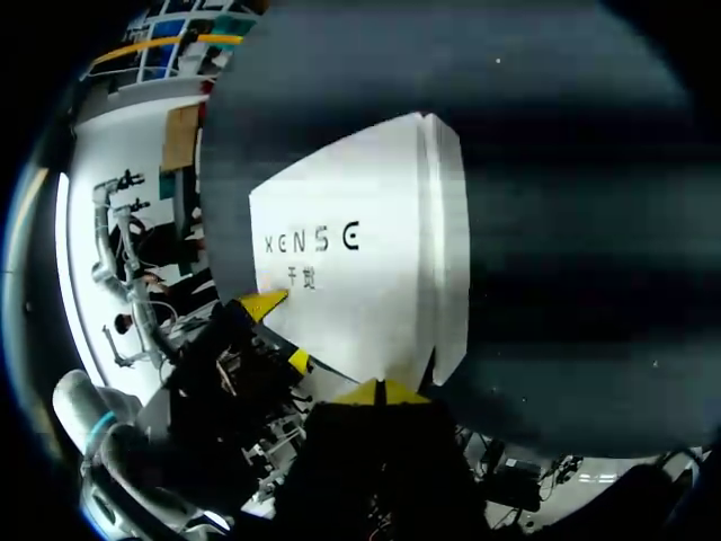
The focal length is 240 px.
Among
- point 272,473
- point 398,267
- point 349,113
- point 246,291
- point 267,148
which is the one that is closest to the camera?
point 398,267

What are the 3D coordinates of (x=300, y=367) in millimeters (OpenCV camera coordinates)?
(-66, 68, 189)

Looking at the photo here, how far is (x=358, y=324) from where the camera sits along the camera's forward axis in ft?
0.418

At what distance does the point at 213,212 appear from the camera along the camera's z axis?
0.453 meters

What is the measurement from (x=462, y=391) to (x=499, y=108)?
0.200 meters

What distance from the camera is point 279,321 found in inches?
7.69

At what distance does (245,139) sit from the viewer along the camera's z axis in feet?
0.903

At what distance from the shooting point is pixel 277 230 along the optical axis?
0.169 meters

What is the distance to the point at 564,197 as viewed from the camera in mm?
88

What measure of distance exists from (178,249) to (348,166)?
2700mm

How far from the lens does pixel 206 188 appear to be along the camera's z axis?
0.470 metres

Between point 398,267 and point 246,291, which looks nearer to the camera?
point 398,267

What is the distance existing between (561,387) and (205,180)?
78.5 centimetres

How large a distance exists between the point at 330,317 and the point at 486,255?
3.98 inches

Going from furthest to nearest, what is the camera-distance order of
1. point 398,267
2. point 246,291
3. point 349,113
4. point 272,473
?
point 272,473 > point 246,291 > point 349,113 > point 398,267

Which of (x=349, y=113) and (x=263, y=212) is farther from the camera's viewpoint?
(x=263, y=212)

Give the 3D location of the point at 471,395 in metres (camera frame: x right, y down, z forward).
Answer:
(0.075, 0.084, 0.163)

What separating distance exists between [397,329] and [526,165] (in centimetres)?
11.3

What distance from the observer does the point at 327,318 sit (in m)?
0.145

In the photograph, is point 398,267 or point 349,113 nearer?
point 398,267

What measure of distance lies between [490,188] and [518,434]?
0.616 ft

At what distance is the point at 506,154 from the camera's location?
0.102 meters

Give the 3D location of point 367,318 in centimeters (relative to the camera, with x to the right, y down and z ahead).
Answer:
(-0.5, 1.5, 12.2)
